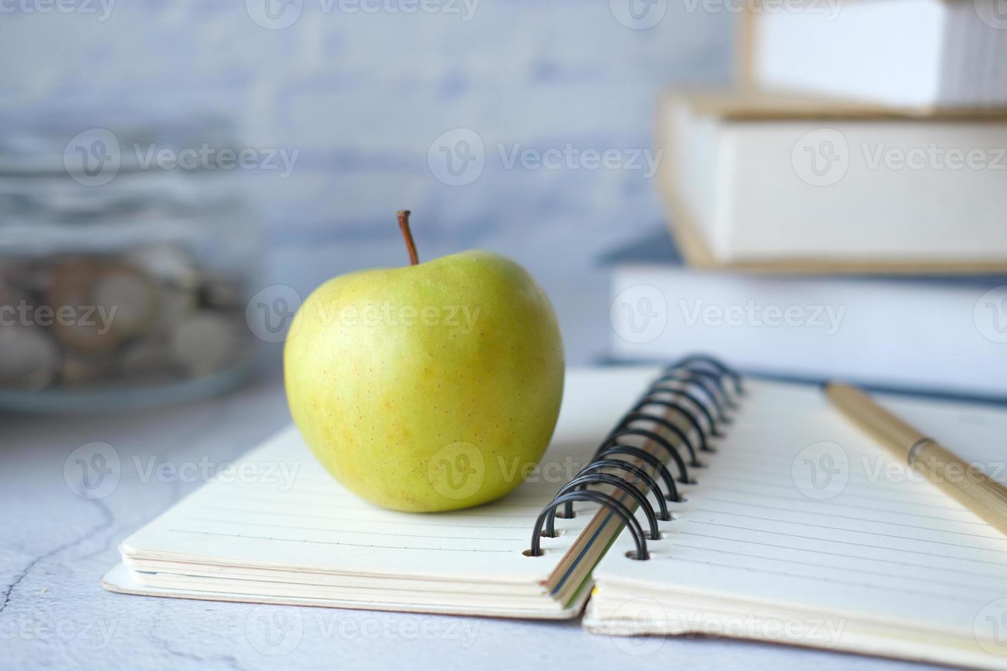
Question: Is the green apple small enough across to fit a 20 centimeters opening?
Answer: yes

Question: Identify the one closer to the camera: the green apple or the black spiral binding.
Answer: the green apple

